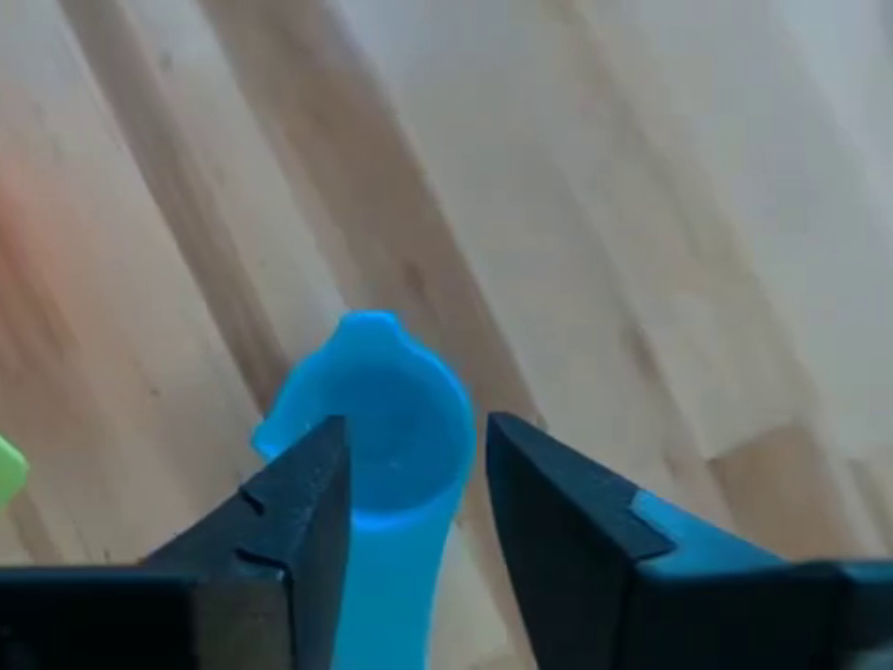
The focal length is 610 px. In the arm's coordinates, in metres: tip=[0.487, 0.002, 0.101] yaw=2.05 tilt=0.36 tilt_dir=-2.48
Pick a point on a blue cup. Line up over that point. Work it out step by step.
Blue cup: at (376, 380)
Where the gripper would land: (418, 395)
Error right in the picture ≈ -0.012 m
Error up in the picture ≈ 0.004 m
Picture right, in the arm's axes = (cos(yaw), sin(yaw)) = (cos(2.05), sin(2.05)) = (-0.461, 0.887)
Picture up, in the arm's axes = (-sin(yaw), cos(yaw)) = (-0.887, -0.461)
Move = error right × picture right + error up × picture up = -0.012 × (-0.461, 0.887) + 0.004 × (-0.887, -0.461) = (0.002, -0.012) m
Target = tip + move = (0.487, 0.002) + (0.002, -0.012) = (0.489, -0.010) m
Length of the move = √(0.002² + (-0.012)²) = 0.012 m
Lined up before moving (within 0.02 m)? 0.012 < 0.02, so yes
